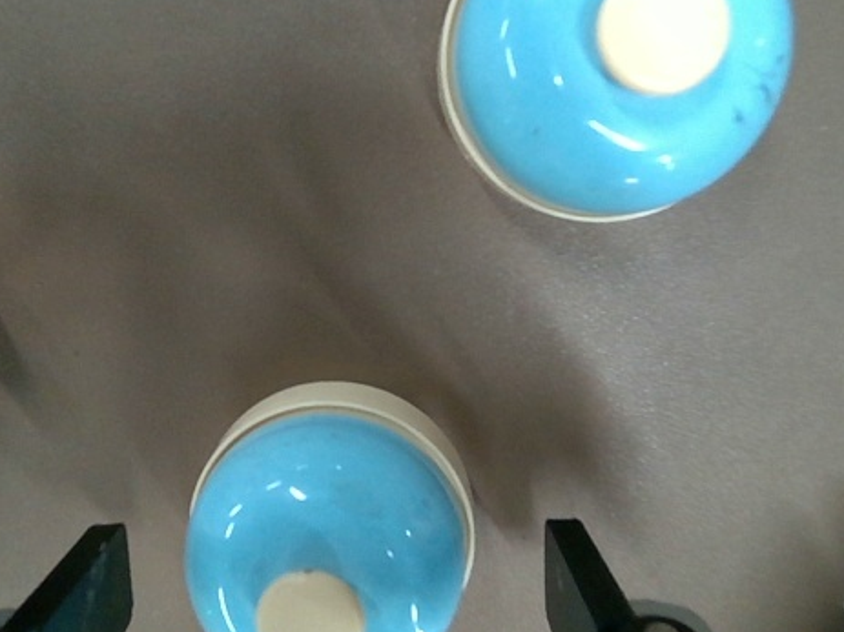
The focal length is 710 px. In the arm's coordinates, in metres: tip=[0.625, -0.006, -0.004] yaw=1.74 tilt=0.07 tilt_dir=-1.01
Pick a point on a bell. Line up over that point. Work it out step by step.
Bell: at (329, 538)
Going straight down, the gripper lands at: (336, 534)
Offset right in the picture ≈ 0.003 m
Offset up in the picture ≈ 0.017 m
Picture right, in the arm's axes = (cos(yaw), sin(yaw)) = (cos(1.74), sin(1.74)) = (-0.168, 0.986)
Picture up, in the arm's axes = (-sin(yaw), cos(yaw)) = (-0.986, -0.168)
Move = offset right · picture right + offset up · picture up = 0.003 · (-0.168, 0.986) + 0.017 · (-0.986, -0.168) = (-0.017, 0.000) m
Goal = tip + move = (0.625, -0.006) + (-0.017, 0.000) = (0.608, -0.006) m
Distance to move = √((-0.017)² + 0.000²) = 0.017 m
Already lined up (within 0.02 m)? 0.017 < 0.02, so yes
